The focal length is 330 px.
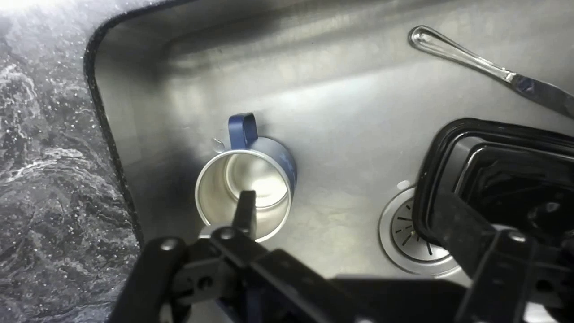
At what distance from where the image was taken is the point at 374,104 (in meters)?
0.359

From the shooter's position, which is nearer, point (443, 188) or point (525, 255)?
point (525, 255)

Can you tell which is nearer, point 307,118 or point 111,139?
point 111,139

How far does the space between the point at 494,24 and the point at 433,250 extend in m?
0.249

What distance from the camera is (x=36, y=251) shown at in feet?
0.927

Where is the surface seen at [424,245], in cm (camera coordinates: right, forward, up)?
(16.0, 38.4, -9.7)

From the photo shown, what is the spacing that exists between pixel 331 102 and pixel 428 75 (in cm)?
10.4

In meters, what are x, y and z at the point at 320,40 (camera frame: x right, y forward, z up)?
(0.035, 0.349, 0.130)

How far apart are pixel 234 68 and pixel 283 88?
5.9 cm

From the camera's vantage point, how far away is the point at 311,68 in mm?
357

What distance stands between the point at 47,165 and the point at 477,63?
0.405m

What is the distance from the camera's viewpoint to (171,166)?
0.362 m

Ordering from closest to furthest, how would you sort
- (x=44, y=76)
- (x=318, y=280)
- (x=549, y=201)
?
1. (x=318, y=280)
2. (x=44, y=76)
3. (x=549, y=201)

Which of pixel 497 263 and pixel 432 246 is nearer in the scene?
pixel 497 263

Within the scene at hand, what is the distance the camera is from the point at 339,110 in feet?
1.197

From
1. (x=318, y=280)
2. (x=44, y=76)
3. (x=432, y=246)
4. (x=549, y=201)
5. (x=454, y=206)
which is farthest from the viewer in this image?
(x=432, y=246)

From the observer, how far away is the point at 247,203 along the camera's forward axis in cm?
14.2

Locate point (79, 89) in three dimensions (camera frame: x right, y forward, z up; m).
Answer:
(-0.155, 0.247, 0.055)

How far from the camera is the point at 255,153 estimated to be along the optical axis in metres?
0.281

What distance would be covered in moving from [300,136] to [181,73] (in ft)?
0.491

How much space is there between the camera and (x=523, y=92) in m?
0.333

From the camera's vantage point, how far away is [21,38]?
24.4cm

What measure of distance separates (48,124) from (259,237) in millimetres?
196
